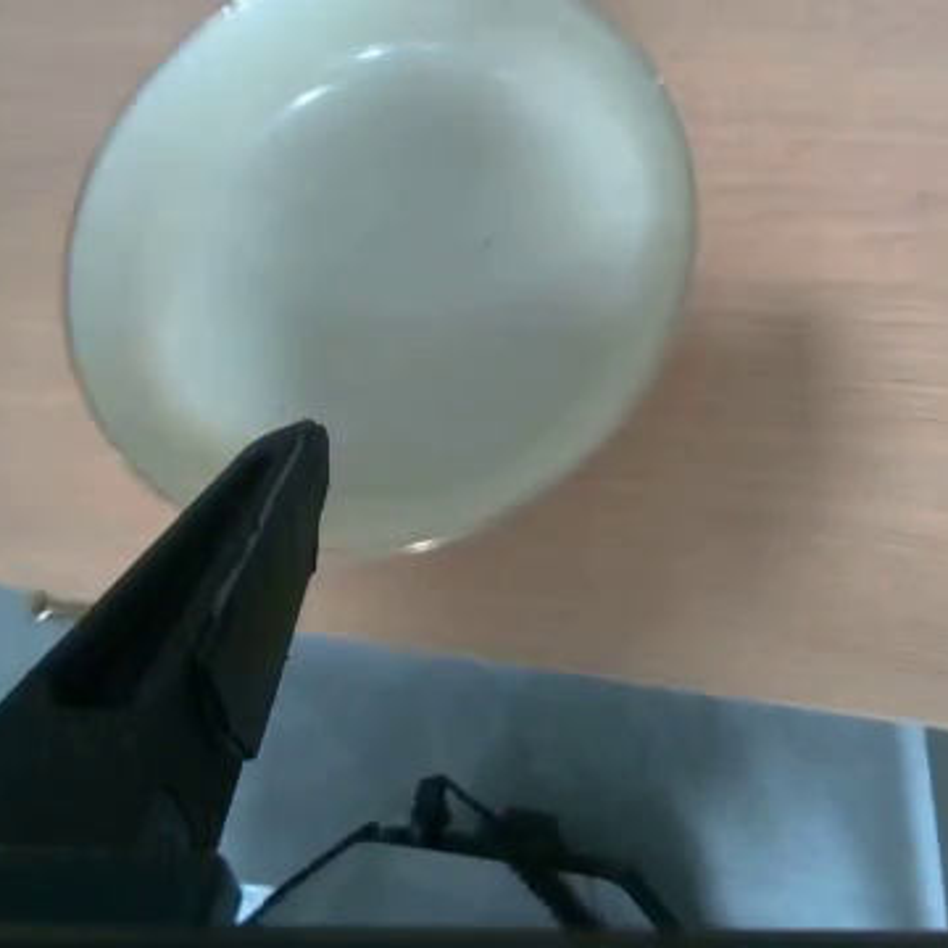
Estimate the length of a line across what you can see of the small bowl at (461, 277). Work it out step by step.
Real span ≈ 14.9 cm
Edge pixels: (69, 277), (688, 277)
Span in the image = 688 − 69 = 619 px
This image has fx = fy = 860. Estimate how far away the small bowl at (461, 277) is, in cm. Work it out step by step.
Distance from the camera = focal length × real span / span in the image = 860 × 14.9 / 619 = 20.7 cm
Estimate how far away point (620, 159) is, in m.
0.206
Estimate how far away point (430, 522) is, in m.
0.195
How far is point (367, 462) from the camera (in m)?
0.213
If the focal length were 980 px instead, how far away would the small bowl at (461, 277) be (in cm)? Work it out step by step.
Distance from the camera = focal length × real span / span in the image = 980 × 14.9 / 619 = 23.6 cm
